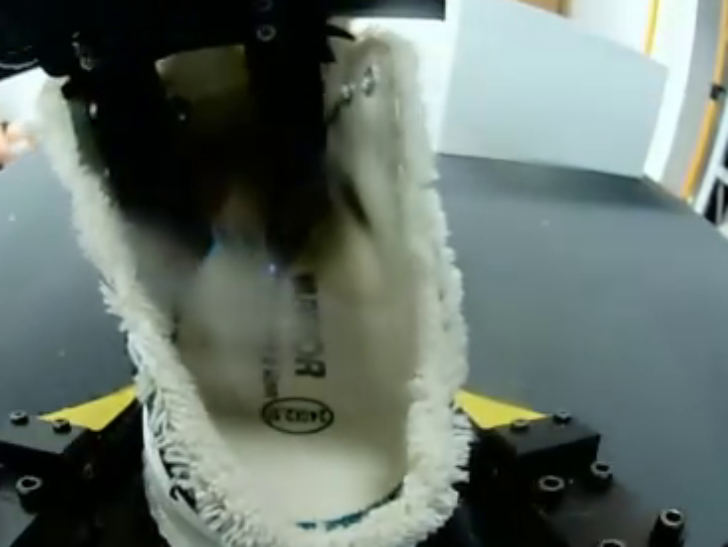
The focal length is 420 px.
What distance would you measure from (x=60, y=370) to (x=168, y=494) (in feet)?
0.265

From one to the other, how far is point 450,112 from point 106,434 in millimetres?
332

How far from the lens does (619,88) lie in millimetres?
346

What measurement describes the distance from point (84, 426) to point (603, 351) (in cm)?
19.5

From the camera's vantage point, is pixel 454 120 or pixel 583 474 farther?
pixel 454 120

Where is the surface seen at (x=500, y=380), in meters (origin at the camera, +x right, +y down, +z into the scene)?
(0.052, 0.040, 0.149)

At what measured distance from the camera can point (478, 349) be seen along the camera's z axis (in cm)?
16.2

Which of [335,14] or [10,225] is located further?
[10,225]

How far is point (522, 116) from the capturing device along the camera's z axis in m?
0.345

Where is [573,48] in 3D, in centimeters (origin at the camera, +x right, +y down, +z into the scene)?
(20.2, -19.7, 31.3)

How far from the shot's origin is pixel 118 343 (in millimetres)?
131

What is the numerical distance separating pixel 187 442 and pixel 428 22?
376mm

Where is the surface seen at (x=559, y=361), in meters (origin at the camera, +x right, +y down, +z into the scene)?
(0.083, 0.037, 0.161)

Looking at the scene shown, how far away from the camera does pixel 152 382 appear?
0.255 ft

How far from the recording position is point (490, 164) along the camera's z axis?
0.347 metres

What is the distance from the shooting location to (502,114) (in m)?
0.340

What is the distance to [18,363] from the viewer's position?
0.365ft

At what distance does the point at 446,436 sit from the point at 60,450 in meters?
0.077

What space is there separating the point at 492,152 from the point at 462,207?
0.128 metres

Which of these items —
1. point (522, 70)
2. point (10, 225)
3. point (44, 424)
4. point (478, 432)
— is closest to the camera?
point (44, 424)

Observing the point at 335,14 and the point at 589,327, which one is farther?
the point at 589,327

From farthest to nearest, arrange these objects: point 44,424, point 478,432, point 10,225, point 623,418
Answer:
point 10,225
point 623,418
point 478,432
point 44,424

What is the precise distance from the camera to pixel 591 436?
0.248 ft
